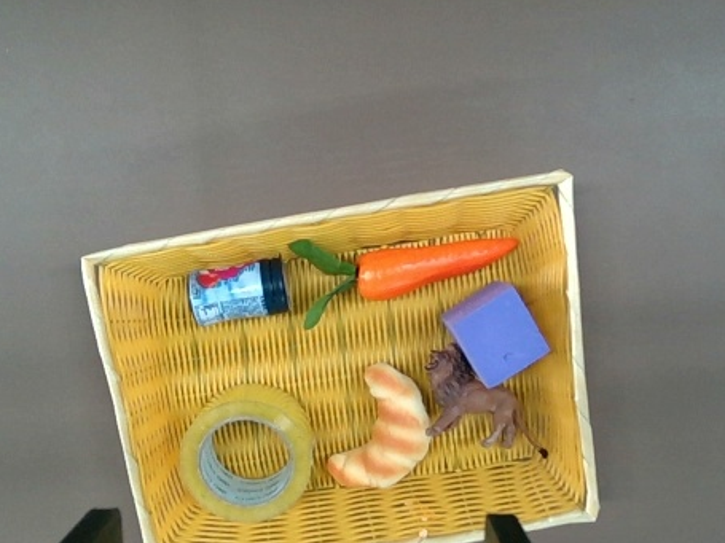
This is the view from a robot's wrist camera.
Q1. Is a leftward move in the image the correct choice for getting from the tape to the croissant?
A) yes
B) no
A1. B

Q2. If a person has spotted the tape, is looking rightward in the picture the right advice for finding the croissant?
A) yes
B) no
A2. A

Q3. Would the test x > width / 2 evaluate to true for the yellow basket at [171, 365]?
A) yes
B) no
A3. B

